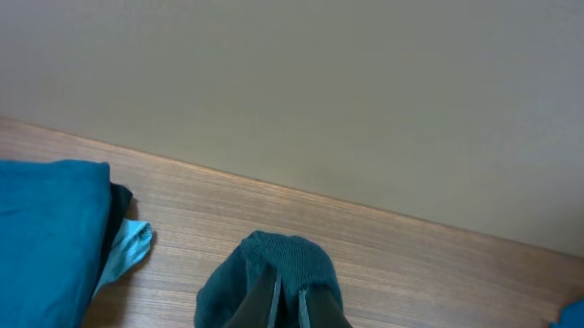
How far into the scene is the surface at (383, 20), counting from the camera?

14.8 inches.

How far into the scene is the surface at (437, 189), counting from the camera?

23.7 inches.

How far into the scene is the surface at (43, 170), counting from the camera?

16.7 inches.

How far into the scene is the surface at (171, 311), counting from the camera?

17.3 inches.

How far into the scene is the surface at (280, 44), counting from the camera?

16.3 inches.

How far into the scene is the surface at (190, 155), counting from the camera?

23.7 inches.

